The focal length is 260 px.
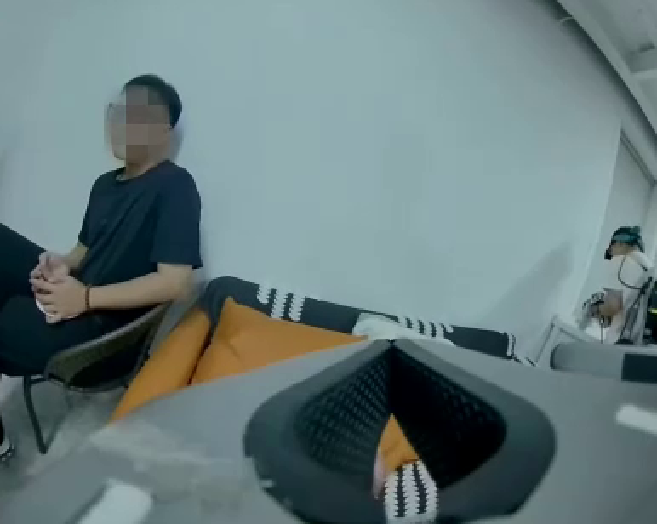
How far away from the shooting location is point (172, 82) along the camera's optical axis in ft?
2.438

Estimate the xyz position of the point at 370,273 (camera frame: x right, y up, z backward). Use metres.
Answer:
(0.163, -0.046, -1.021)

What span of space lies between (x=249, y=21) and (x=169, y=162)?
604 mm

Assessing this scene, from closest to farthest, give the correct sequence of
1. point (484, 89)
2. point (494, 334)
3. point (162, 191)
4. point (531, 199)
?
point (162, 191) → point (484, 89) → point (531, 199) → point (494, 334)

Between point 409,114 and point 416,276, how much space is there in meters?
0.676

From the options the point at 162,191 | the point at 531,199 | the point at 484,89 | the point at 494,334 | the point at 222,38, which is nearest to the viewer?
the point at 162,191

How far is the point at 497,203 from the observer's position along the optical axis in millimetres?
1014

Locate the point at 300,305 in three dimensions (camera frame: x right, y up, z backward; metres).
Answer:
(-0.104, -0.160, -0.972)

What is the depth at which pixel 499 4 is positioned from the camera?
0.716 m

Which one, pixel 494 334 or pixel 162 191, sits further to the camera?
pixel 494 334

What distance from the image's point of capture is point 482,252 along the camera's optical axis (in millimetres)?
1072

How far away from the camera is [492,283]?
3.700 feet

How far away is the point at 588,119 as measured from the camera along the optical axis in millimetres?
950

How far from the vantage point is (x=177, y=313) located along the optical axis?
0.954 metres

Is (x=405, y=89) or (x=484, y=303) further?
(x=484, y=303)

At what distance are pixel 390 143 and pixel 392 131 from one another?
4.9 centimetres

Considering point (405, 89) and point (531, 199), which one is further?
point (531, 199)

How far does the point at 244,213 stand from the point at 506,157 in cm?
117.7

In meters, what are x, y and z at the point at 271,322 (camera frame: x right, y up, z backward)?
(-0.177, -0.188, -0.820)

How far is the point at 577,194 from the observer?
3.542ft

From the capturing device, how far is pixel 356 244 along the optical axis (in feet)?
3.220

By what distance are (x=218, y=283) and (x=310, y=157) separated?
1.810 feet

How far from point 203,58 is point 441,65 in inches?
37.74
